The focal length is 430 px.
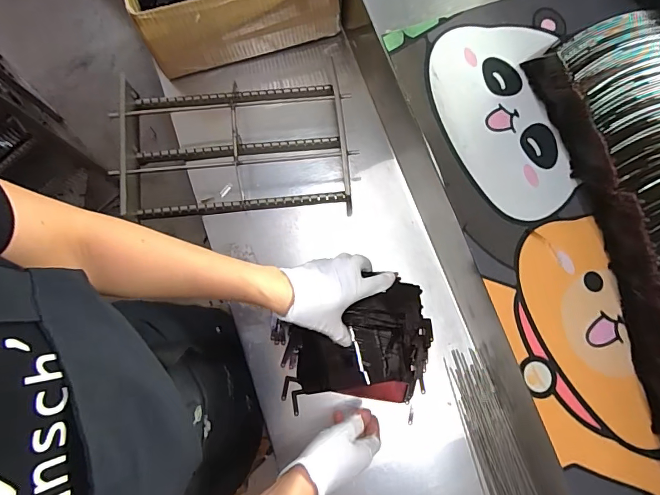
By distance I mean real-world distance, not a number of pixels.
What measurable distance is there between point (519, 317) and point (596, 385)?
102 mm

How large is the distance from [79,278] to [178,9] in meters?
0.40

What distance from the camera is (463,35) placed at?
20.18 inches

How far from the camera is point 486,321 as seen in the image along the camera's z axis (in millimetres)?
572

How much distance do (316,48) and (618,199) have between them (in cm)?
50.4

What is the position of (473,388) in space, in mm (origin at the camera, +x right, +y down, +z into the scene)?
(194, 190, 561)

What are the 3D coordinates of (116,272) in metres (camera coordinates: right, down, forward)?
(-0.197, 0.023, 0.411)

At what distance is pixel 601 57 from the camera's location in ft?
1.44

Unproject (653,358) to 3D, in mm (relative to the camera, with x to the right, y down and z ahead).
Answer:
(313, 107, 391)

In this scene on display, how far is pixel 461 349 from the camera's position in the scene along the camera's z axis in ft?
1.87

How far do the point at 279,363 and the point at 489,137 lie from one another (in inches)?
15.43

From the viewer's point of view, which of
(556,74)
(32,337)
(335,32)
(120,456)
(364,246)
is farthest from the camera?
(335,32)

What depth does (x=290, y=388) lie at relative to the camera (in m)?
0.57

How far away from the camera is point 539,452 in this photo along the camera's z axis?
525 millimetres

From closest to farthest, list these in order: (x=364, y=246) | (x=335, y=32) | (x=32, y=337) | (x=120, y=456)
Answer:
(x=32, y=337), (x=120, y=456), (x=364, y=246), (x=335, y=32)

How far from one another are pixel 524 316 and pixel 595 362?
85mm

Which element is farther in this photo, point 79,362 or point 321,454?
point 321,454

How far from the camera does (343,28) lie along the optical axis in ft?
2.24

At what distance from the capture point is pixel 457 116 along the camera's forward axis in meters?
0.50

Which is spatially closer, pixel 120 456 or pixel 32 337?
pixel 32 337

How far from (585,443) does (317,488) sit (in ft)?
0.91

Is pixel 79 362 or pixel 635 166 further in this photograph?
pixel 635 166

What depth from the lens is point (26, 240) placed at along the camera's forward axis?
0.33m
